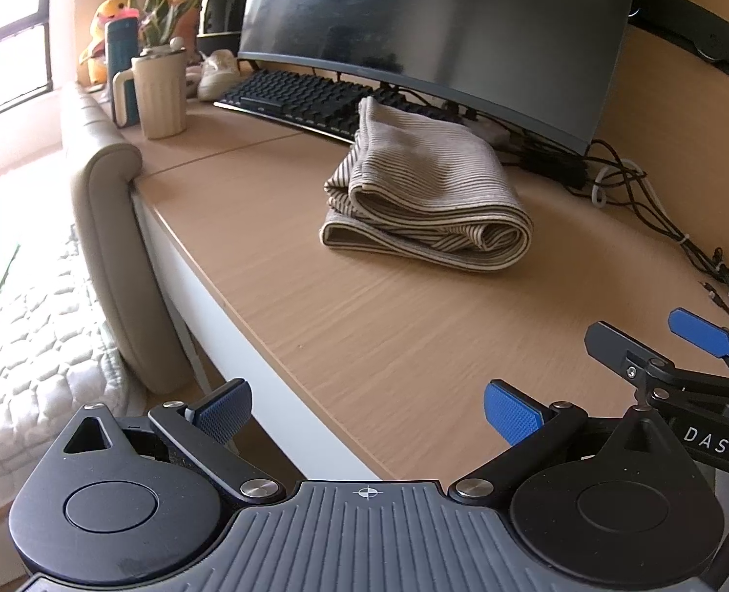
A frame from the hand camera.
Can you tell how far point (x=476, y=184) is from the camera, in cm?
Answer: 26.8
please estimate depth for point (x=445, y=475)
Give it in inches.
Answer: 6.2
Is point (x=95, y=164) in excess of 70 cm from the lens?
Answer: No.
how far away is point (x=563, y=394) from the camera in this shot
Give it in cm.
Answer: 19.9
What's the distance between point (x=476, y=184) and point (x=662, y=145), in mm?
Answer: 395
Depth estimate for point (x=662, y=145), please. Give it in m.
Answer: 0.377
